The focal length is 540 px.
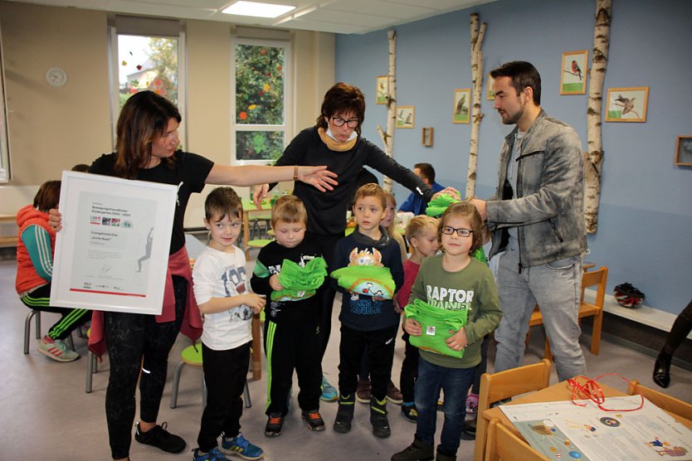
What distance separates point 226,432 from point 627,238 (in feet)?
11.6

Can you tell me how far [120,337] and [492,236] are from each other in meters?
1.79

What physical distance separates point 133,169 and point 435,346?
1.38m

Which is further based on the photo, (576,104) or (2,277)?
(2,277)

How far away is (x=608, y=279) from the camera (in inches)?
179

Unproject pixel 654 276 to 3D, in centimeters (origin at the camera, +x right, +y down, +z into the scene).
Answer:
(243, 36, 422)

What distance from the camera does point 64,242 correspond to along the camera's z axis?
194cm

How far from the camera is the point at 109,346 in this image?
7.01ft

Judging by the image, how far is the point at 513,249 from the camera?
2625 mm

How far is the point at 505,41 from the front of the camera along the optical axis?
542cm

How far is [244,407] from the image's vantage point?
10.2 feet

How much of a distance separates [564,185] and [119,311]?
1.92m

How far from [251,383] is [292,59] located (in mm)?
6167

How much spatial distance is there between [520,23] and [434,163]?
1894 mm

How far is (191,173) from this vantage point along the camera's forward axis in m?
2.22

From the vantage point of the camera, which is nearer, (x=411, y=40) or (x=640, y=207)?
(x=640, y=207)

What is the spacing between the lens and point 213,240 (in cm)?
237

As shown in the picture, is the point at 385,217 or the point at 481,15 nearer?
the point at 385,217

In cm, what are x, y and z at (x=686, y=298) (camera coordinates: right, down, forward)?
(256, 52, 404)

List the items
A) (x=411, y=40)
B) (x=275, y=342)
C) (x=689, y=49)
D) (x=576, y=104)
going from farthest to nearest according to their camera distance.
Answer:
1. (x=411, y=40)
2. (x=576, y=104)
3. (x=689, y=49)
4. (x=275, y=342)

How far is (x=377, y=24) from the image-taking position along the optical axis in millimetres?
6938

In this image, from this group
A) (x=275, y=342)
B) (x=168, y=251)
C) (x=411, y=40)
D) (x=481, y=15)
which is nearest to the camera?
(x=168, y=251)

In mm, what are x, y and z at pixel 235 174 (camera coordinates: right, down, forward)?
(-489, -247, 2367)
